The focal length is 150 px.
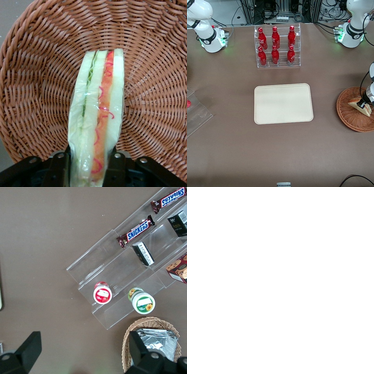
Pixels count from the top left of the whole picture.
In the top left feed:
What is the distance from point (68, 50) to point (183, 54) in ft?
0.49

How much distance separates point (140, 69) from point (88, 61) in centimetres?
7.1

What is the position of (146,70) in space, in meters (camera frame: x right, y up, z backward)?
(0.072, 0.031, -0.197)

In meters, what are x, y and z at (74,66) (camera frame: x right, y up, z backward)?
(-0.026, 0.037, -0.212)

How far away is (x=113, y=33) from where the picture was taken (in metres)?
0.20

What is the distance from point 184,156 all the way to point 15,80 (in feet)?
0.80

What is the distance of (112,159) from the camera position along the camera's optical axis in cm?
11.1

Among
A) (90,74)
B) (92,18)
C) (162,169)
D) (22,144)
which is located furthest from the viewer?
(22,144)

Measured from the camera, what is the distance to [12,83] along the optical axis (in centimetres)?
19.6

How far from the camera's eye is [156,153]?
0.22 metres

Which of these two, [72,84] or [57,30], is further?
[72,84]

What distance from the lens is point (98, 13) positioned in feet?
0.59

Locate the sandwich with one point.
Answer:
(98, 117)

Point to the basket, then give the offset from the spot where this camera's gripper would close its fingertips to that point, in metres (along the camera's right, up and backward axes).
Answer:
[182,97], offset (0.119, 0.050, -0.030)

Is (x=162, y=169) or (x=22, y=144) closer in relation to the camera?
(x=162, y=169)

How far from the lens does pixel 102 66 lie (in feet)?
0.54

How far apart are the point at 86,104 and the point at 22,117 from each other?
0.385 ft

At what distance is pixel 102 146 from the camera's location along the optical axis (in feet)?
0.39

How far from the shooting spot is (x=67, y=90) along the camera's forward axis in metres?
0.22
